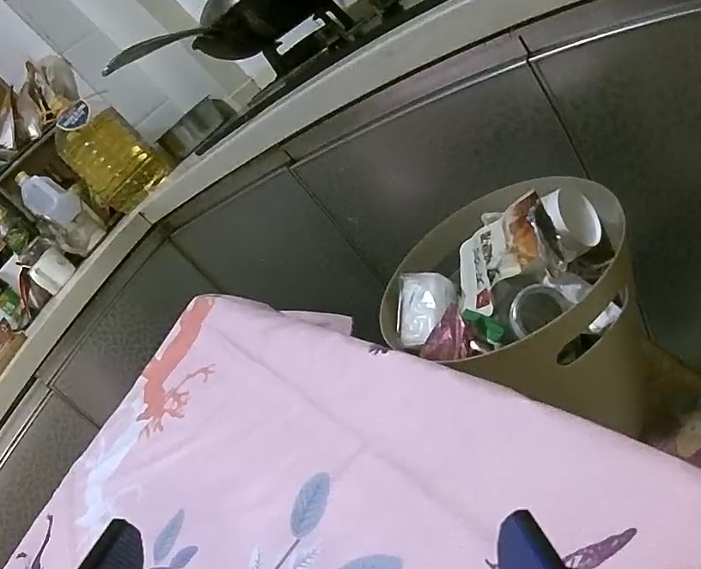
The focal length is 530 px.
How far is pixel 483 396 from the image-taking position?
257mm

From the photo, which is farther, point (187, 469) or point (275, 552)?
point (187, 469)

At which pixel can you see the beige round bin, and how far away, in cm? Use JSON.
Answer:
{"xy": [616, 350], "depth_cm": 33.8}

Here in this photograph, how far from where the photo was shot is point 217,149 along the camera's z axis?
75.8 centimetres

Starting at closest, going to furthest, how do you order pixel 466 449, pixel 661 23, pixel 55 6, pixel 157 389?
1. pixel 466 449
2. pixel 661 23
3. pixel 157 389
4. pixel 55 6

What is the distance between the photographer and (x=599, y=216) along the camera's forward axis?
386 mm

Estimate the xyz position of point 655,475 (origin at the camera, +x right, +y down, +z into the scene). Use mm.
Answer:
(127, 71, 179)

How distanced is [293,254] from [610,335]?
2.013 feet

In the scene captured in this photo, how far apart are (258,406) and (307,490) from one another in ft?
0.354

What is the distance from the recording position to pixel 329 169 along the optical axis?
0.703m

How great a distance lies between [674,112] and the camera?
16.71 inches

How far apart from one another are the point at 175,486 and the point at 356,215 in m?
0.471

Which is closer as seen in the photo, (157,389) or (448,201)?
(157,389)

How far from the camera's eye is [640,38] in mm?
396

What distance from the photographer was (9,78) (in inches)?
49.04

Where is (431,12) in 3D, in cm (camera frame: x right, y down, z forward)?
(9.0, -30.0, 51.5)

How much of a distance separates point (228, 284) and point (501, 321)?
75.7cm

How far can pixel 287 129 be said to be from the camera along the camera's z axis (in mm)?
675
